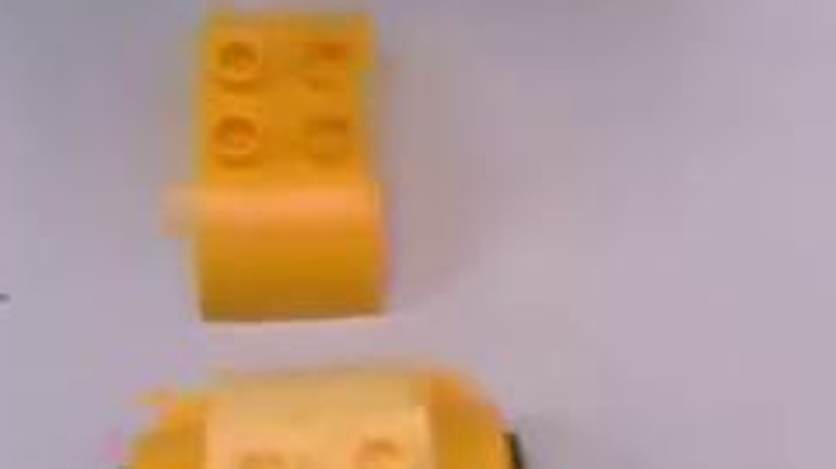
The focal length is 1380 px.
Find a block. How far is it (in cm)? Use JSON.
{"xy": [278, 204], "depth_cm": 23.2}
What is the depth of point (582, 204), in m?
0.263
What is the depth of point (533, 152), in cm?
26.7
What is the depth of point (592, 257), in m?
0.257
